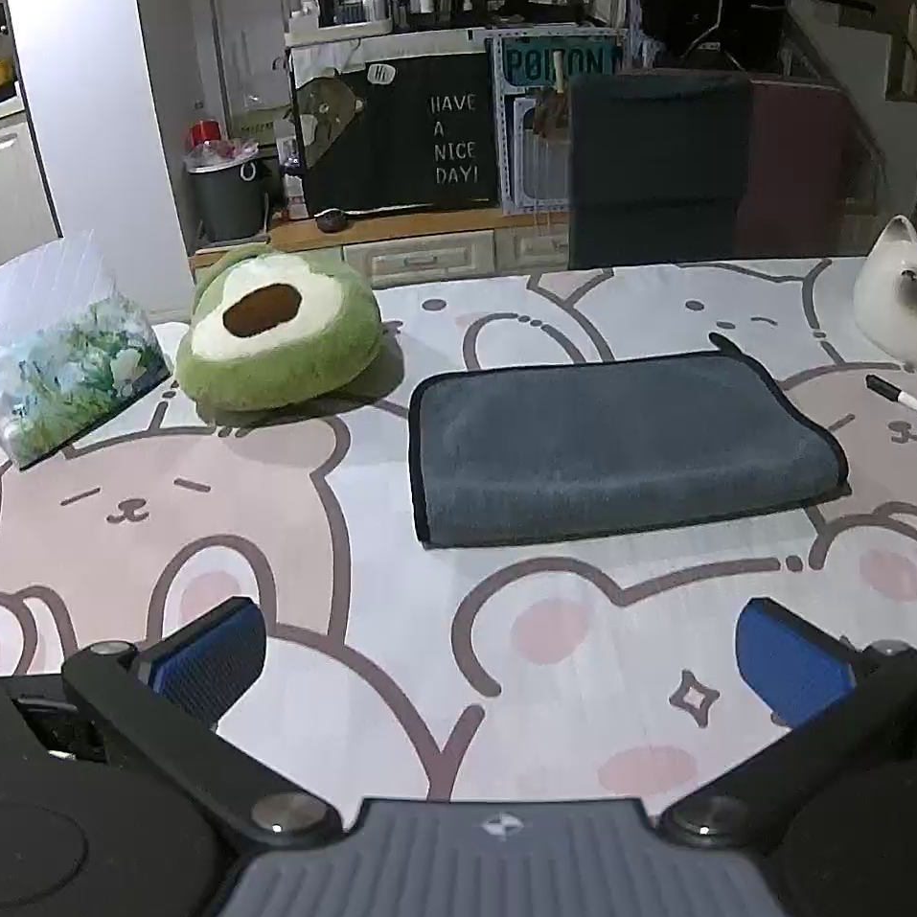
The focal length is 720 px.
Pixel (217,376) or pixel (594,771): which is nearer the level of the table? Pixel (594,771).
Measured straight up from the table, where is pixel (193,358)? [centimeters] ~6.1 centimeters.
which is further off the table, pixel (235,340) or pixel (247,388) Pixel (235,340).
